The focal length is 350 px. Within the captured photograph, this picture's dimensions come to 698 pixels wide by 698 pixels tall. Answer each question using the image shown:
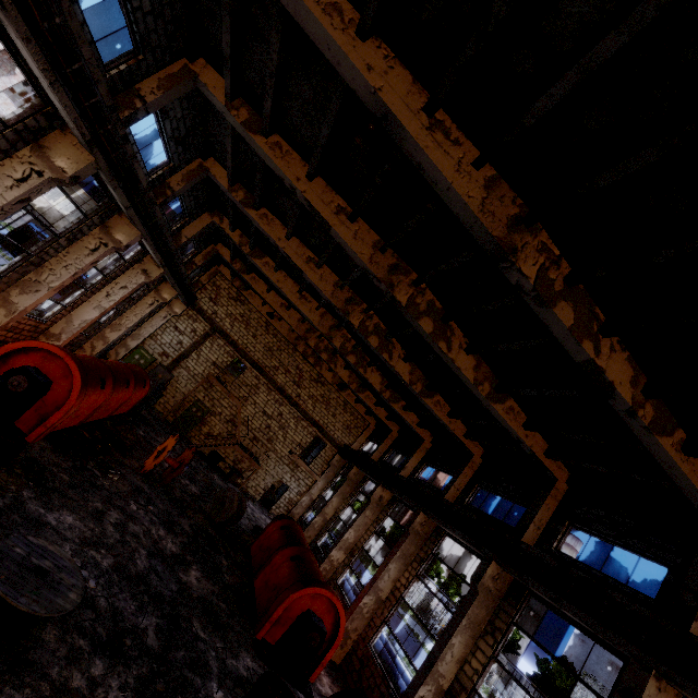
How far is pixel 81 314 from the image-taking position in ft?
52.3

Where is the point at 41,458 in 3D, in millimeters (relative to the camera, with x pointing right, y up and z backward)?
(-8460, -3020, -9617)

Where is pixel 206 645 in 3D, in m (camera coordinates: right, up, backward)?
(-3.52, -7.33, -8.64)

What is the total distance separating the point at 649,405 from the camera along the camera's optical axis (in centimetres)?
753

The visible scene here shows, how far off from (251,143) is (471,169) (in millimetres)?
6851

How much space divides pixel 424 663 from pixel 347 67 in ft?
49.8

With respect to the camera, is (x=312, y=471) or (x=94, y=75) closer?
(x=94, y=75)

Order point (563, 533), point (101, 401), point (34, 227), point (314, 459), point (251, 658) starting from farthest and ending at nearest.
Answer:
point (34, 227) > point (314, 459) > point (101, 401) > point (563, 533) > point (251, 658)

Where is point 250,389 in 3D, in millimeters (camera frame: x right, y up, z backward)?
(-7561, -3133, -26734)

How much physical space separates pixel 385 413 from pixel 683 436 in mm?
18047

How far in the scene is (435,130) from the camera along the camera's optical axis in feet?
21.2

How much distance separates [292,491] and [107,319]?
17348mm

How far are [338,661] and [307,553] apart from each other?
169 inches

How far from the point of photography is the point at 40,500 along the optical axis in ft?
27.2

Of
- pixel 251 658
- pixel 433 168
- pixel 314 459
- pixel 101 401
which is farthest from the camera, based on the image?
pixel 314 459

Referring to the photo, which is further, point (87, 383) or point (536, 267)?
point (87, 383)

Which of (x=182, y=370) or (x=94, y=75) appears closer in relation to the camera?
(x=94, y=75)

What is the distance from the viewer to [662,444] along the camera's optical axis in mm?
7543

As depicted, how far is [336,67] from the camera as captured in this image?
6344 mm

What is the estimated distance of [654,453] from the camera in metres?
7.89

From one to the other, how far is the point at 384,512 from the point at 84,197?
3213 cm

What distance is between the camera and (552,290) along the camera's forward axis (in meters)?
6.98

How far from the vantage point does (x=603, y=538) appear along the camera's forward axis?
34.0ft
